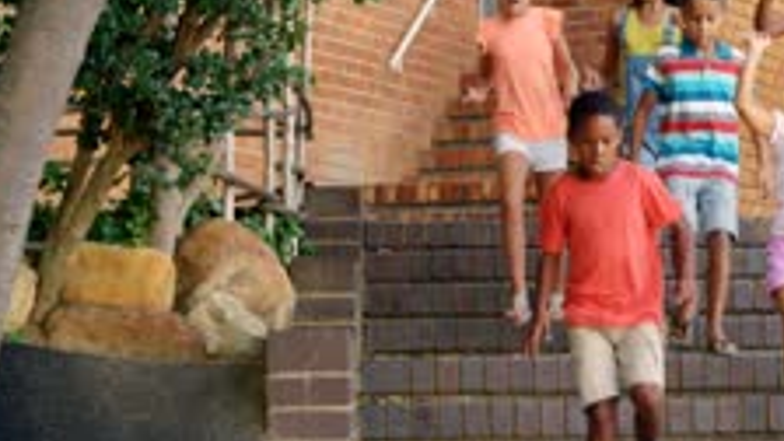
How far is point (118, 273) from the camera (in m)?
7.043
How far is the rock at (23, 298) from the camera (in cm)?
678.5
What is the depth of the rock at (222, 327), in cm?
683.2
